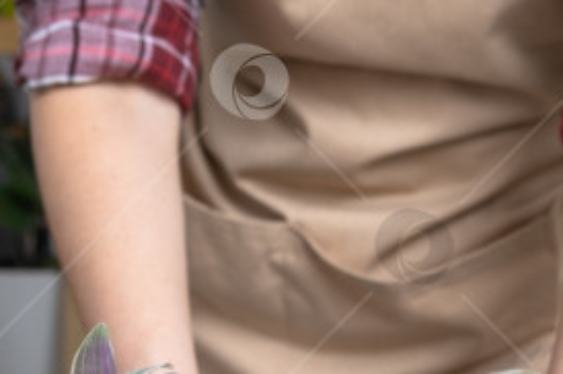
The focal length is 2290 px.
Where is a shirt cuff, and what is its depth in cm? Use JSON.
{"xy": [111, 40], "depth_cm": 150.1}
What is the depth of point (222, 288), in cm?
172.7
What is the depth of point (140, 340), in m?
1.404
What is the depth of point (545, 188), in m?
1.619
